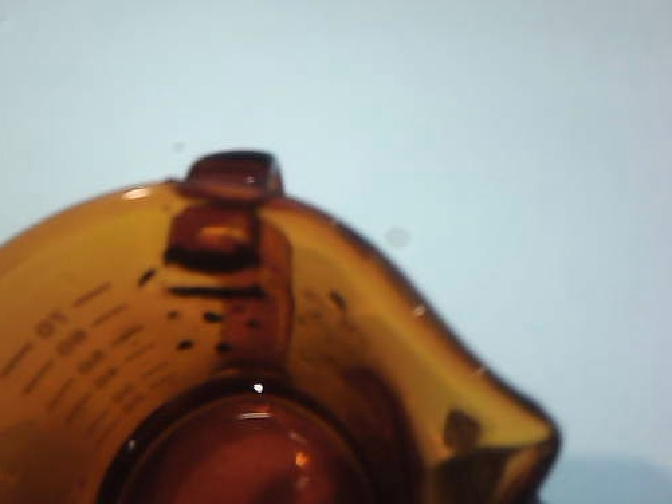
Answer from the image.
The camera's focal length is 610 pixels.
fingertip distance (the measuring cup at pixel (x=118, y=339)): 2.1 centimeters
